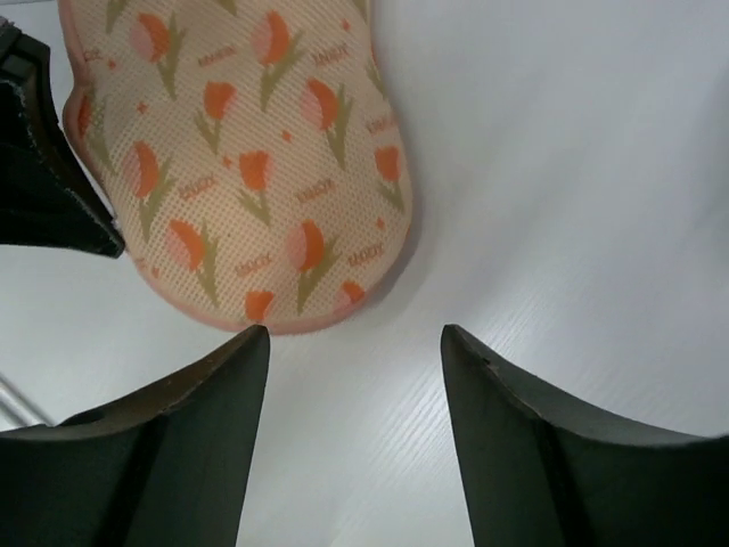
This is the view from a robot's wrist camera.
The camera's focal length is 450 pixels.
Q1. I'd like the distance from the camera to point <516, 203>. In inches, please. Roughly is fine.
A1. 11 inches

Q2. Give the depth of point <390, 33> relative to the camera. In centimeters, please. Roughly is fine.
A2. 28 centimeters

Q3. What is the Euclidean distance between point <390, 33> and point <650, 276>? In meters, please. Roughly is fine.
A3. 0.22 meters

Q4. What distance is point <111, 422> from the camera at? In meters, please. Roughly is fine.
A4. 0.07 meters

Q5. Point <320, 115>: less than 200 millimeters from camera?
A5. no

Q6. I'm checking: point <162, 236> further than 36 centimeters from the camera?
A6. no

